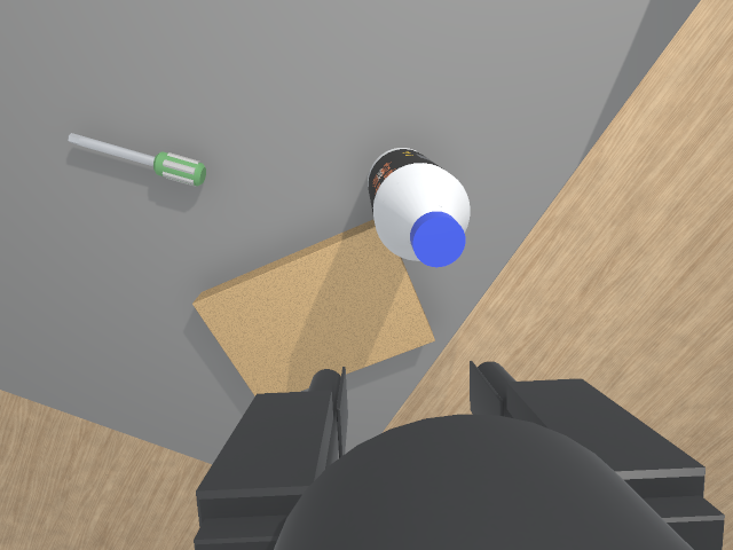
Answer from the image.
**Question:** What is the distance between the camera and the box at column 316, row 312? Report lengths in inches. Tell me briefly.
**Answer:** Around 16.8 in.

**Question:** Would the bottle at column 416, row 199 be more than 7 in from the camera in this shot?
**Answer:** yes

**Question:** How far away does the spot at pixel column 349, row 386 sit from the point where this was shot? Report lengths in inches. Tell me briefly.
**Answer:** Roughly 19.8 in from the viewpoint.

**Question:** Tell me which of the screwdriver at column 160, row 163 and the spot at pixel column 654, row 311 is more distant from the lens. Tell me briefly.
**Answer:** My answer is the spot at pixel column 654, row 311.

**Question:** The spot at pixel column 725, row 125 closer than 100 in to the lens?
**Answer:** yes

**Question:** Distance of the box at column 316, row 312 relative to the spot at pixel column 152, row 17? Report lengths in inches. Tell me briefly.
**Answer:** Roughly 12.0 in in a straight line.

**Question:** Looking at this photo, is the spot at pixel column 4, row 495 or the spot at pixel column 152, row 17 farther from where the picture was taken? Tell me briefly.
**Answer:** The more distant is the spot at pixel column 4, row 495.

